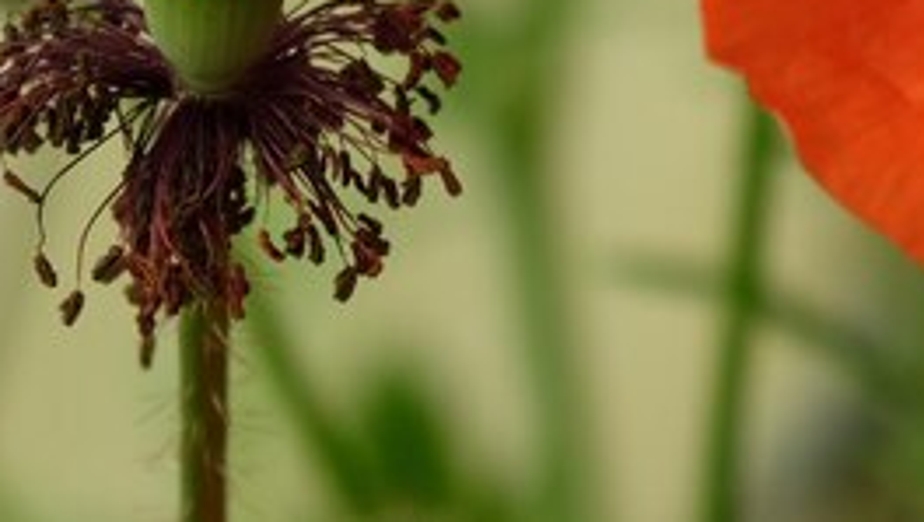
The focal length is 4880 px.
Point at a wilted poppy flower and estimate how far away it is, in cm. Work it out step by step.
Pixel: (208, 85)
Edges: (19, 8), (453, 190)
Span in pixels = √((453 − 19)² + (190 − 8)²) = 471 px
Physical span ≈ 2.1 cm
Distance from the camera = focal length × physical span ÷ span in pixels = 4880 × 2.1 ÷ 471 = 21.8 cm
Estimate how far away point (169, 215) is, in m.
0.210
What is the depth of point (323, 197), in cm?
21.3
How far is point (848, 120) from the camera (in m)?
0.216
